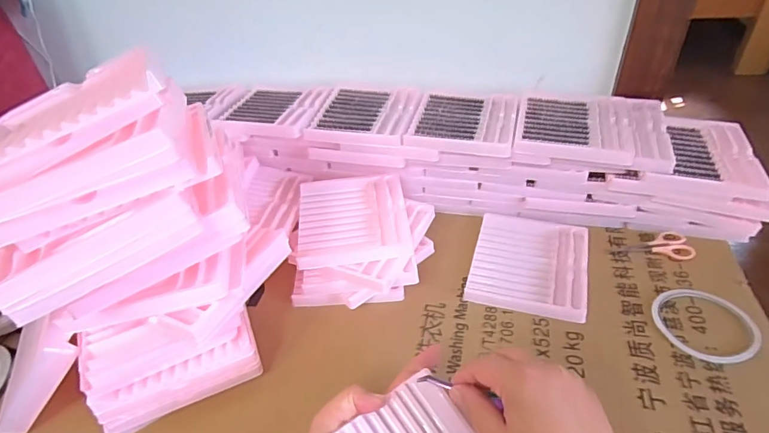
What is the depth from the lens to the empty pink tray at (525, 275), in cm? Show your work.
Edge pixels: (472, 256), (588, 278)
True span across the line of sight ≈ 14.1 cm
Span in pixels = √((588 − 472)² + (278 − 256)²) = 118 px
Focal length ≈ 450 px
Depth = focal length × true span / span in pixels = 450 × 14.1 / 118 = 53.8 cm
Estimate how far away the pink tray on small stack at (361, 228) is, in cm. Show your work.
Edge pixels: (298, 228), (410, 228)
True span across the line of sight ≈ 13.6 cm
Span in pixels = 410 − 298 = 112 px
Depth = focal length × true span / span in pixels = 450 × 13.6 / 112 = 54.6 cm
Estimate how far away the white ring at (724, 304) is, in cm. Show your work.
Edge pixels: (653, 299), (757, 352)
True span across the line of sight ≈ 11.8 cm
Span in pixels = √((757 − 653)² + (352 − 299)²) = 117 px
Depth = focal length × true span / span in pixels = 450 × 11.8 / 117 = 45.4 cm
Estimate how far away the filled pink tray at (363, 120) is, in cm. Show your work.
Edge pixels: (304, 137), (422, 94)
True span across the line of sight ≈ 17.4 cm
Span in pixels = √((422 − 304)² + (137 − 94)²) = 126 px
Depth = focal length × true span / span in pixels = 450 × 17.4 / 126 = 62.1 cm
